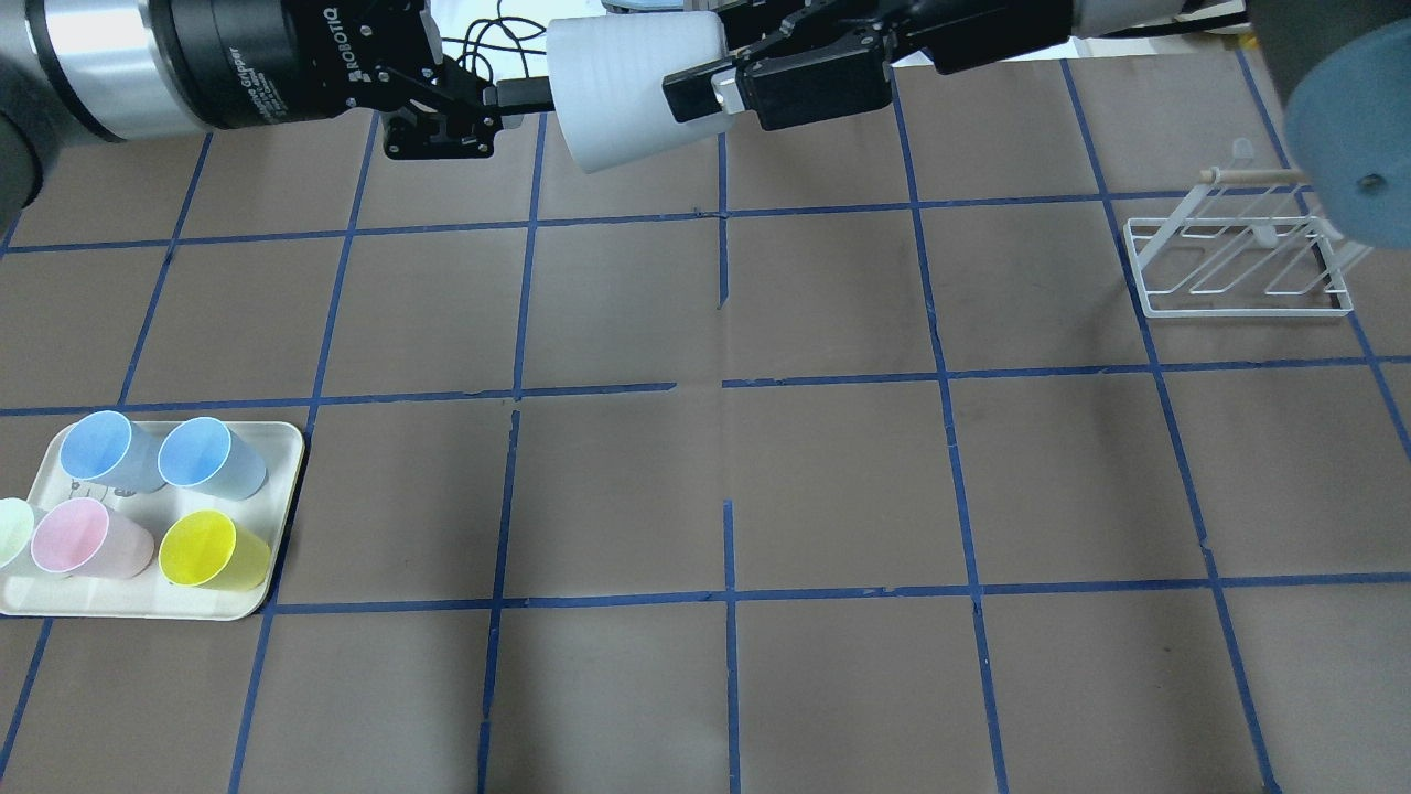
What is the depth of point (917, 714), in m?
0.730
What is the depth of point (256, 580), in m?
0.804
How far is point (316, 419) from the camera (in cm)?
89.7
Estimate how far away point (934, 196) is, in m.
0.976
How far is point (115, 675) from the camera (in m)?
0.789
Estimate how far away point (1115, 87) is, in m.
1.034
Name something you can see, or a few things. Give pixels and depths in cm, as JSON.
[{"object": "cream plastic tray", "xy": [137, 521], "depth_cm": 85.0}, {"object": "blue cup", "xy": [100, 447], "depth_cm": 84.2}, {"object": "yellow plastic cup", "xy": [202, 548], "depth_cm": 80.4}, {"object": "blue cup near yellow", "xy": [198, 451], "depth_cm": 84.1}, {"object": "white wire cup rack", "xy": [1232, 256], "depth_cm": 89.8}, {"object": "pink plastic cup", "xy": [75, 535], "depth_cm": 80.5}]
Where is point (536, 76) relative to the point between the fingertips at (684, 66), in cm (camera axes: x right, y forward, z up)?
-6.9, -3.1, -1.8
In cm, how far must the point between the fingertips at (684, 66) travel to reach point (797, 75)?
9.4
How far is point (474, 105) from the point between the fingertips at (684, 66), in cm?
11.3
